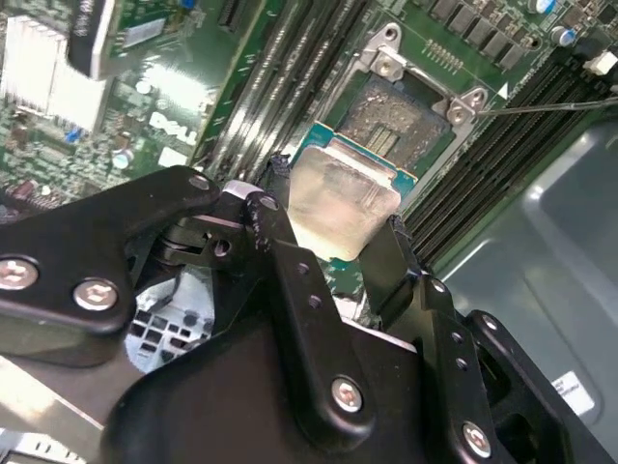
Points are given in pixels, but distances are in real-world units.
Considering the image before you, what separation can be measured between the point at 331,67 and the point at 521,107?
0.100 metres

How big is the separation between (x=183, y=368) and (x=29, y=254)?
3.1 centimetres

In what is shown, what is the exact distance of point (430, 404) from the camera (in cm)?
7.4

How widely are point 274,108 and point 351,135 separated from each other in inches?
1.67

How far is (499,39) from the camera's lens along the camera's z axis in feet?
0.569

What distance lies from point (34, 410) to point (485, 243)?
238 millimetres

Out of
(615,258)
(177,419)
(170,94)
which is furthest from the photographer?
(170,94)

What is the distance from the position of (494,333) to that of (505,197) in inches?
5.74

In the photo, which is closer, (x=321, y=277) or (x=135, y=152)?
(x=321, y=277)

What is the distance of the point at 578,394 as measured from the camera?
15.4 centimetres

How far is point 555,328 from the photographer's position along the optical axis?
6.88 inches

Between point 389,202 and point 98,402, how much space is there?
114mm

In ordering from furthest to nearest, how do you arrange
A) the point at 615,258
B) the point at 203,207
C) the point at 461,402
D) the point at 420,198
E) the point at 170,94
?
the point at 420,198 > the point at 170,94 > the point at 615,258 > the point at 203,207 > the point at 461,402

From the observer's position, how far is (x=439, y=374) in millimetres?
79

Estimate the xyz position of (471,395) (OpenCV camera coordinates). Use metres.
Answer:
(0.033, 0.033, 0.077)

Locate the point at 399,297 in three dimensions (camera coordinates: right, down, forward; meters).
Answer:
(0.030, 0.022, 0.124)

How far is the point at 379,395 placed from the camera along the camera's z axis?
0.241 feet

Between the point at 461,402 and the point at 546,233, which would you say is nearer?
the point at 461,402

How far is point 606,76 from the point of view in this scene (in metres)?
0.175

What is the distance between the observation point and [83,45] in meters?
0.120

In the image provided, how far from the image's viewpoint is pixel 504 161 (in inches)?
8.32

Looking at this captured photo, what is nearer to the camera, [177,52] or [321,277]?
[321,277]

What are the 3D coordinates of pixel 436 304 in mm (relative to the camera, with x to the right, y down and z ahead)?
(37, 21, 108)
